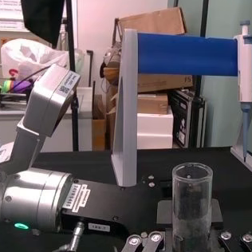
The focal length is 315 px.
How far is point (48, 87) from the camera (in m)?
0.220
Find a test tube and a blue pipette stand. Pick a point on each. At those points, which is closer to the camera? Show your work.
Test tube: at (192, 205), depth ≈ 14.4 cm
Blue pipette stand: at (195, 54), depth ≈ 55.6 cm
Comparison: 14.4 < 55.6
Closer to the camera: test tube
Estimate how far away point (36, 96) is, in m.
0.218
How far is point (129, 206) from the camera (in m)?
0.306
